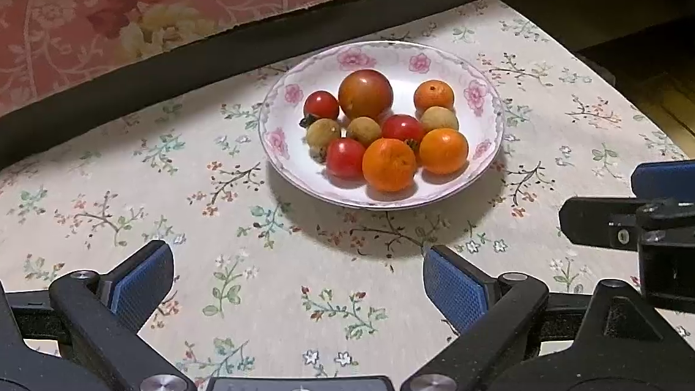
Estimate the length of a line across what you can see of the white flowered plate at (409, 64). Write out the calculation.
Physical size ≈ 17.3 cm
Edges: (259, 125), (503, 125)
Size in the image = 503 - 259 = 244 px
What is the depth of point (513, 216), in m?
0.278
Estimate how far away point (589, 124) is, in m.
0.321
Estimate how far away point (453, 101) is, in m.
0.334
